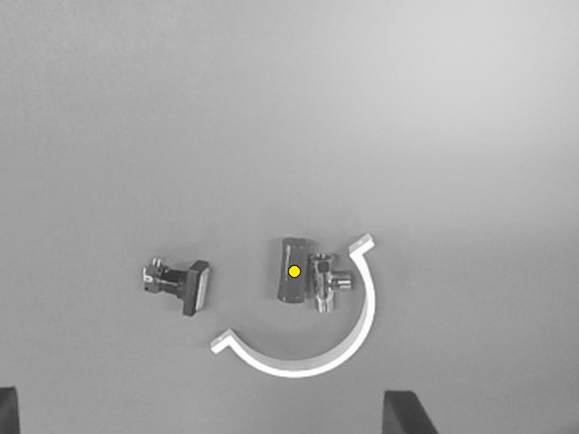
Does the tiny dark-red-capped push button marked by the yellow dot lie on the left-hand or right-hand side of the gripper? right
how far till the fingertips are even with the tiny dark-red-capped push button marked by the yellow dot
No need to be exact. 440 mm
